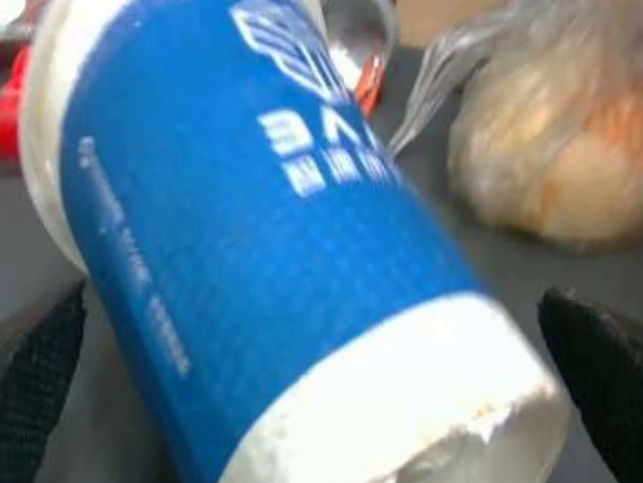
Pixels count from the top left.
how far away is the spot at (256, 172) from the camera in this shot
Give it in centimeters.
About 10.5 cm

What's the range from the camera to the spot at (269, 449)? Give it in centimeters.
About 8.5 cm

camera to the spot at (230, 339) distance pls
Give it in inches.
About 3.6 in

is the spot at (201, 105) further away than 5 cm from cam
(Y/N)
Y

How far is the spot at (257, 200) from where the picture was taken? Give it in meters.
About 0.102 m

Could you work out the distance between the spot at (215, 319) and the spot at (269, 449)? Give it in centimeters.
About 2.1 cm

